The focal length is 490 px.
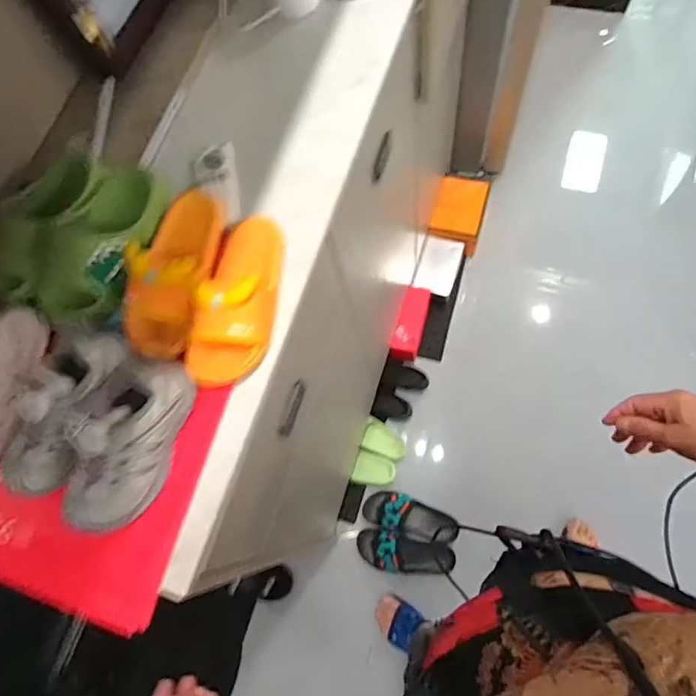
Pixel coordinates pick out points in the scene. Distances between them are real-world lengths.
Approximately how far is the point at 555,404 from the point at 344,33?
1715 millimetres

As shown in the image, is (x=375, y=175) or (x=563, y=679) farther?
(x=375, y=175)

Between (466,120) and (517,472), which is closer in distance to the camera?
(466,120)

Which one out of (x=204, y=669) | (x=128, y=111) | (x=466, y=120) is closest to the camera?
(x=128, y=111)

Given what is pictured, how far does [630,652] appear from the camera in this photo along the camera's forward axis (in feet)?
0.920

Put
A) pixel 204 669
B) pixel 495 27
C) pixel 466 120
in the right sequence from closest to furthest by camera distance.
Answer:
pixel 495 27
pixel 204 669
pixel 466 120

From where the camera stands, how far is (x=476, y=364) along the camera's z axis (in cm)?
215.6

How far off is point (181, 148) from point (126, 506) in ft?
1.411

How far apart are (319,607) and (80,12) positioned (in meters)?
1.360

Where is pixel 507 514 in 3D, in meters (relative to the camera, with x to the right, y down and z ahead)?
(0.645, 0.676, 1.985)

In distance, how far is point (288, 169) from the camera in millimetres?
622

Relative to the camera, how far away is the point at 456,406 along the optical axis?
7.068 ft

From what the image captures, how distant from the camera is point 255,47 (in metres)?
0.652

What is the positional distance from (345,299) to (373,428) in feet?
2.449

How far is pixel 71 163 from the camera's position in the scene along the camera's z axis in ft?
1.886

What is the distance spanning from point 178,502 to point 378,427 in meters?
0.958

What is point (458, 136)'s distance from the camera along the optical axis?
5.024ft

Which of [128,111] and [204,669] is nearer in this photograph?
[128,111]

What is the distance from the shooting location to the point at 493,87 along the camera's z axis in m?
1.358

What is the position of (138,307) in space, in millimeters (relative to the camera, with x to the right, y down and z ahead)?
(-223, -43, 526)

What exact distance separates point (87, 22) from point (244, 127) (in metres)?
0.220

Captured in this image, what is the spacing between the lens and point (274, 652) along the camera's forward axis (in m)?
1.330

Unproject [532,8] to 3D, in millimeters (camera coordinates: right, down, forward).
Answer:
(424, -779, 1130)
